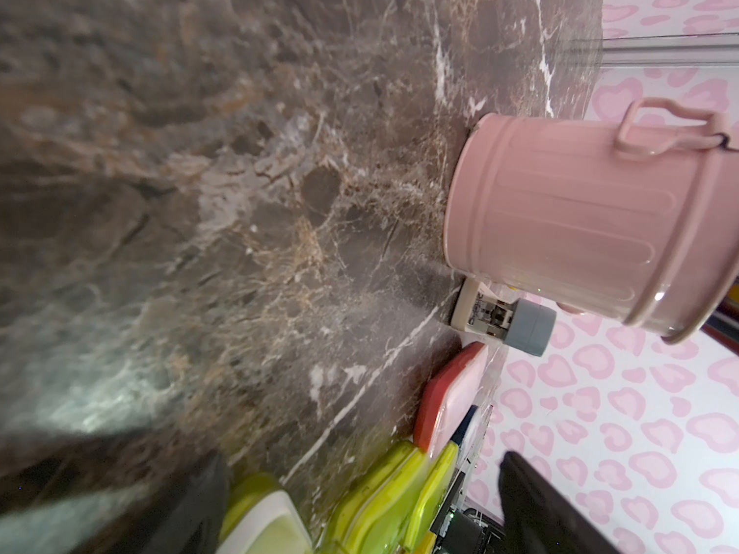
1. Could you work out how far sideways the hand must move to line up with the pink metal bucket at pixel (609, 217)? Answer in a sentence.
The horizontal offset in the image from the tool tip to the pink metal bucket at pixel (609, 217) is 106 millimetres to the right.
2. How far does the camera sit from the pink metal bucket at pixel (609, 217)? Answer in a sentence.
The camera is separated from the pink metal bucket at pixel (609, 217) by 140 millimetres.
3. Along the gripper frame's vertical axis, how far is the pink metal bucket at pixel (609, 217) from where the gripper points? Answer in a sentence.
Seen from the wrist camera, the pink metal bucket at pixel (609, 217) sits off the gripper axis vertically, at 47 millimetres up.
